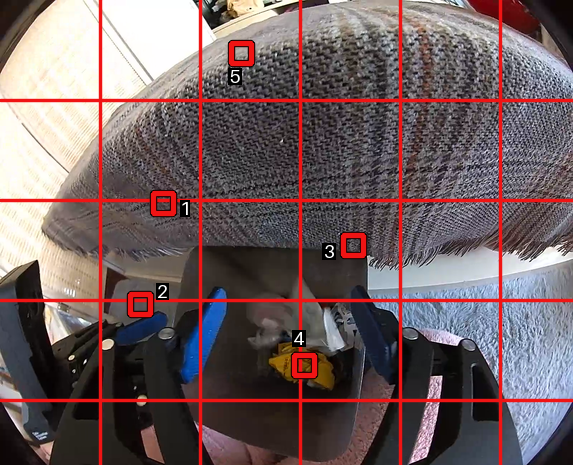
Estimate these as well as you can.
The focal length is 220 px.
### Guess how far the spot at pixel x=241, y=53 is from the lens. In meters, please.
around 0.062 m

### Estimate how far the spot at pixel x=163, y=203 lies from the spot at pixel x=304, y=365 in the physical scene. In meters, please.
around 0.274 m

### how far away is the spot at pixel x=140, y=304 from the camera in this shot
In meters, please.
around 0.535 m

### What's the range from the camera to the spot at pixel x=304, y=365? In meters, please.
around 0.275 m

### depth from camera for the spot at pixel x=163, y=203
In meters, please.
around 0.133 m

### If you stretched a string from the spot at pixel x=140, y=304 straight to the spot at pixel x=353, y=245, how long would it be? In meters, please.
around 0.653 m

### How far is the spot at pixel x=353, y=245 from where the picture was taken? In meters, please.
around 0.149 m

